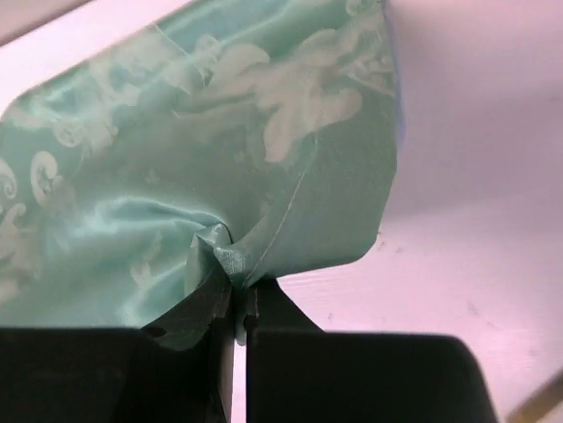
[request] Do I correct left or right to get aligned with the cloth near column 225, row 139? Tell me briefly.
[reply] Left, no doubt.
[request] I need the approach-axis distance from the fingertips to the cloth. Report lengths in cm. No need to be exact. Tell me briefly.
[reply] Something like 16 cm.
